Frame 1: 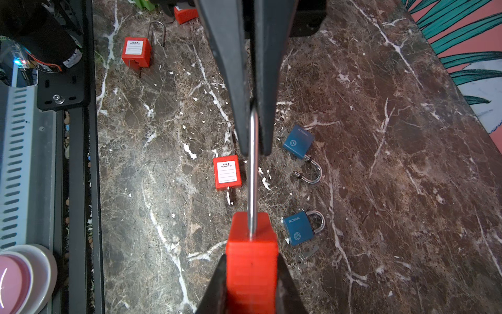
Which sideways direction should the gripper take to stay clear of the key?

left

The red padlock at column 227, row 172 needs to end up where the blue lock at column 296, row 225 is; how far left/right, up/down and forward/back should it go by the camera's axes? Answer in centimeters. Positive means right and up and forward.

[+10.3, -7.3, -0.7]

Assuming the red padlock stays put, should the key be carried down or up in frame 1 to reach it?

up

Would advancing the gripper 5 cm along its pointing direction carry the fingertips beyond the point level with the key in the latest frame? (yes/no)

No

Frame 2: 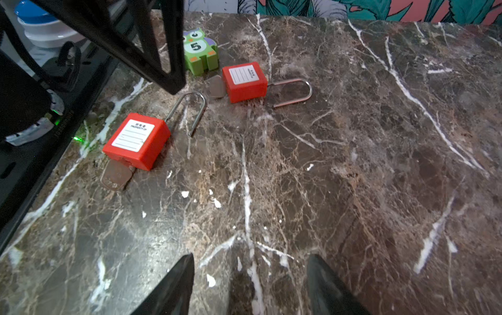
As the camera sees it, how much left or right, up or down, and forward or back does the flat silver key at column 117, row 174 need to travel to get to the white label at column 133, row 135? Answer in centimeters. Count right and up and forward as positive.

[+1.3, +3.5, +0.4]

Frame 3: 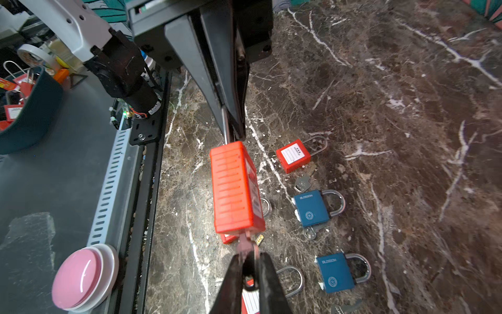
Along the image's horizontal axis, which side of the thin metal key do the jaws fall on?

left

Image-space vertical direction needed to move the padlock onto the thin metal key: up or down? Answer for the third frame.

up

